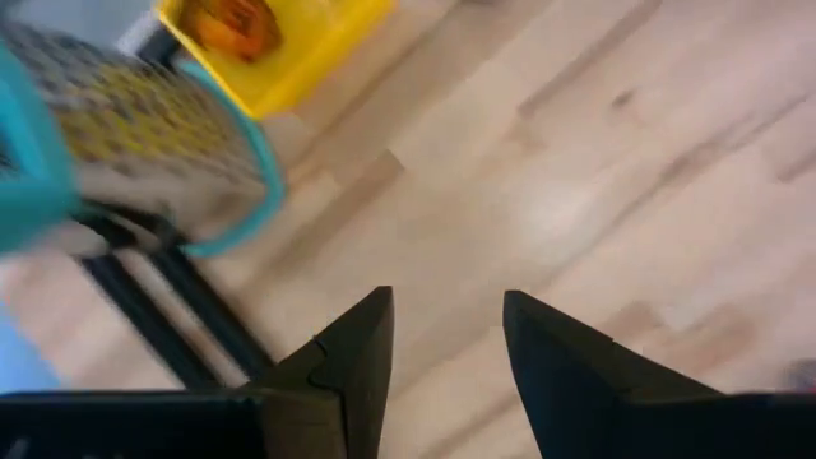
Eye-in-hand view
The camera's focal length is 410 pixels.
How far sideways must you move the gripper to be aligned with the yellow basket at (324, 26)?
Left by 8.2 centimetres
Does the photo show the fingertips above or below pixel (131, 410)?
Above
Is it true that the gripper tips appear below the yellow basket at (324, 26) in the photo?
Yes
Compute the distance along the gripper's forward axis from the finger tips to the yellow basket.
Roughly 27.6 centimetres
